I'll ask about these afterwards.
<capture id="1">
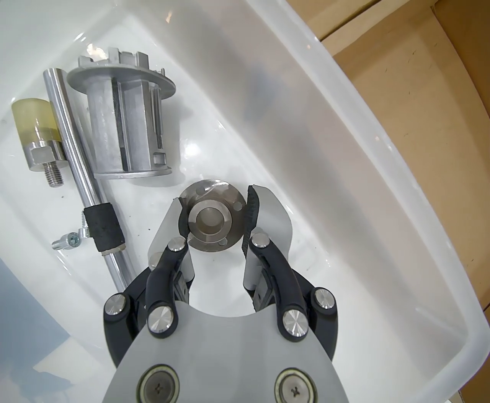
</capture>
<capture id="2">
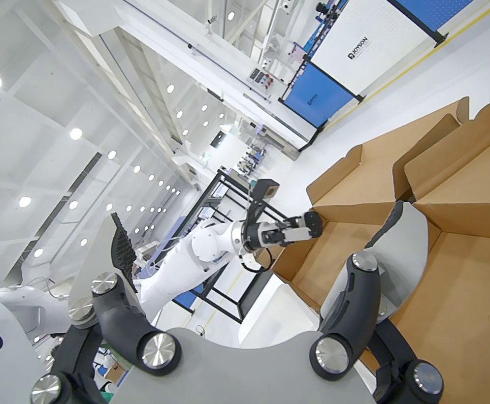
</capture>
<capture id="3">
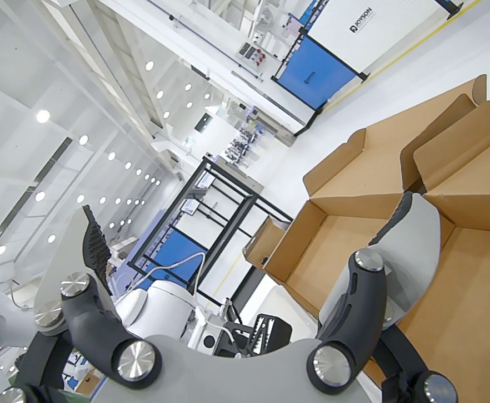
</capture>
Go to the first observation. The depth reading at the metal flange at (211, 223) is 11.9 centimetres.
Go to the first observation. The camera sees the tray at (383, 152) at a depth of 5.0 centimetres.
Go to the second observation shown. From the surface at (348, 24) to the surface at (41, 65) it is 375.6 centimetres.
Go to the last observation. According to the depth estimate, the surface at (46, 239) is 471.4 centimetres from the camera.
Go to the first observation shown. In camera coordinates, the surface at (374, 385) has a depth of 17.3 centimetres.
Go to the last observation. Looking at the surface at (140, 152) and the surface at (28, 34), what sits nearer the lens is the surface at (28, 34).
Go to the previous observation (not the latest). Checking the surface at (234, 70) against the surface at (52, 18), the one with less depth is the surface at (52, 18).
